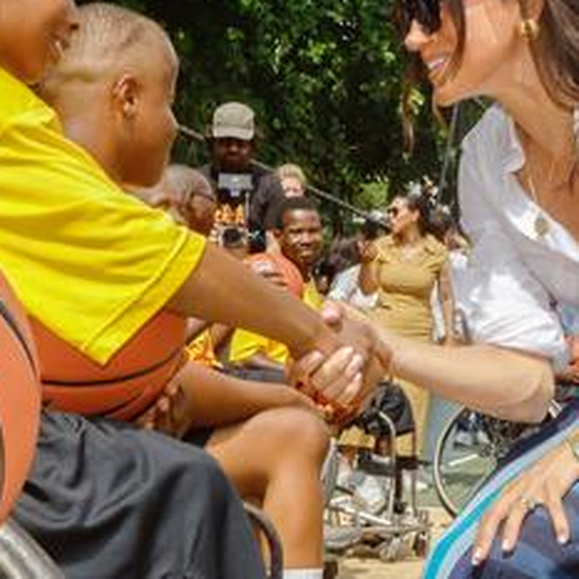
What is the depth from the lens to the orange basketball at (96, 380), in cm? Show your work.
Edges: (38, 361), (186, 361)
Real size parallel to the image plane ≈ 28.8 cm
Size in pixels = 186 - 38 = 148 px
Focal length ≈ 1810 px
Depth = focal length · real size / size in pixels = 1810 · 28.8 / 148 = 352.2 cm
